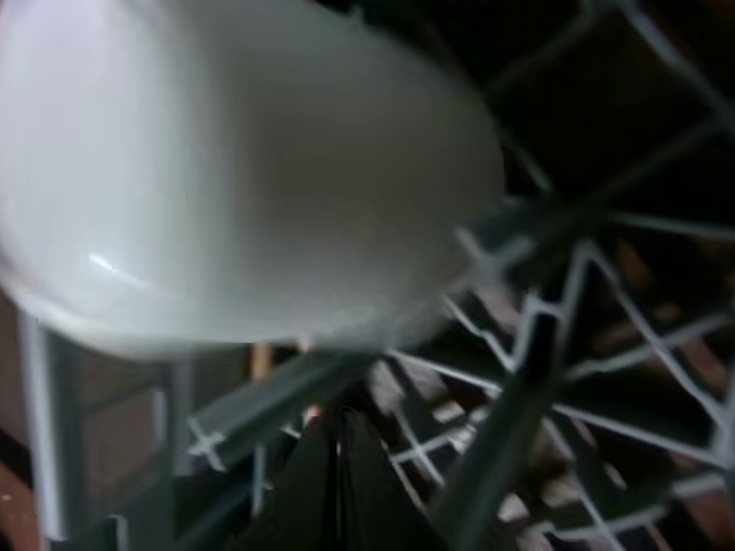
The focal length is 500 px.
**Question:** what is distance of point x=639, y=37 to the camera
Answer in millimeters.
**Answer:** 124 mm.

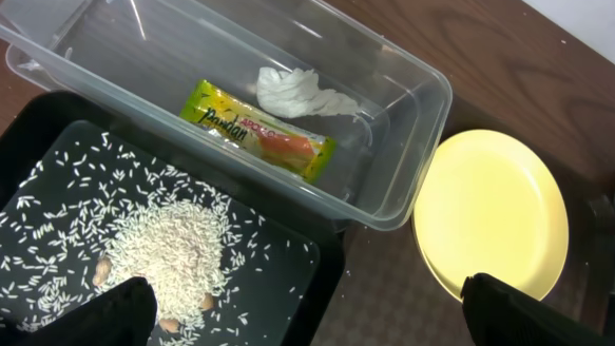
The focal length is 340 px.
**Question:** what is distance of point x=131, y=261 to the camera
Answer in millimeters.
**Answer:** 277 mm.

